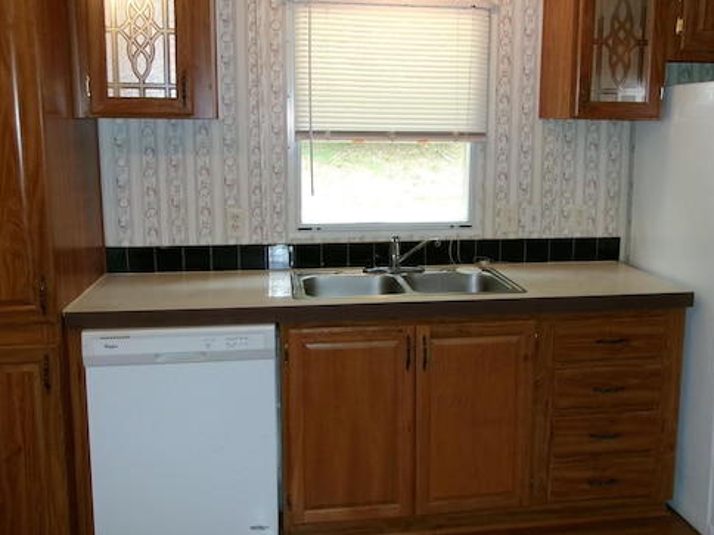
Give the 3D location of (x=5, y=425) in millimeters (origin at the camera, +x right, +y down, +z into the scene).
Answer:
(-1138, 509, 2215)

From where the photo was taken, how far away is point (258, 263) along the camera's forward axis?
9.54 ft

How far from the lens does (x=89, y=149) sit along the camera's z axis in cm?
260

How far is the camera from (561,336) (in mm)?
2449

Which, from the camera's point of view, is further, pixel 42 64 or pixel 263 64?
pixel 263 64

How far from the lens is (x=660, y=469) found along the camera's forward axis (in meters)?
2.58

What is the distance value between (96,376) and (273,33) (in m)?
1.53

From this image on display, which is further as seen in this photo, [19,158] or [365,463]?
[365,463]

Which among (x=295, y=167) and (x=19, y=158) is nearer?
(x=19, y=158)

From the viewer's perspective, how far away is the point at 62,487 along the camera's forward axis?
89.3 inches

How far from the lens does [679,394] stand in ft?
8.30

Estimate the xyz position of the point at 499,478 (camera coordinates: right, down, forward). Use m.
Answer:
(0.55, 0.81, 2.53)

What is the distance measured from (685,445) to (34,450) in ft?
7.82

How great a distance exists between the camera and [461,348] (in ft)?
7.90

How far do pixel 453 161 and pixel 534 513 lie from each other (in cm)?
152

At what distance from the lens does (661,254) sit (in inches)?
107

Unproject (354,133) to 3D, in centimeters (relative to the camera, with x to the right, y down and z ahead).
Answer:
(-1, -59, 285)

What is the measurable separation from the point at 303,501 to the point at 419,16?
2.03 m

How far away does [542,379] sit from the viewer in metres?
2.47

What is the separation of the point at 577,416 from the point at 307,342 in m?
1.08

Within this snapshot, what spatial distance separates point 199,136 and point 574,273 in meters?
1.71
